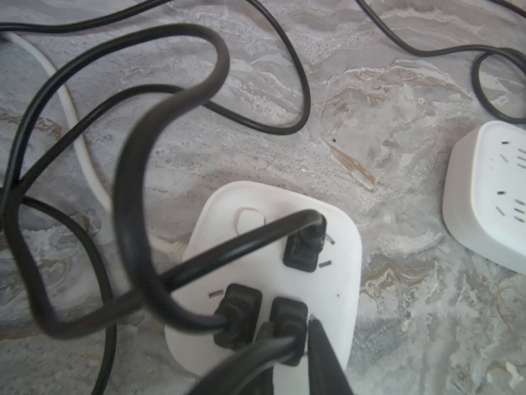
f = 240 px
To point the jaws dead-on at the white square power strip @ (x=519, y=206), how much should they move horizontally and vertically in the end effector's frame in centimetres? Don't use digits.

Fifteen centimetres to the right, then one centimetre up

How do I get my jaws over to the black plug @ (x=305, y=244)? Need all three directions. In centimetres, please. Don't use digits.

One centimetre to the right, then one centimetre up, then four centimetres forward

How much reach is still needed along the approach axis to get level with the white square power strip @ (x=519, y=206) in centimetres? Don't use digits.

Eight centimetres

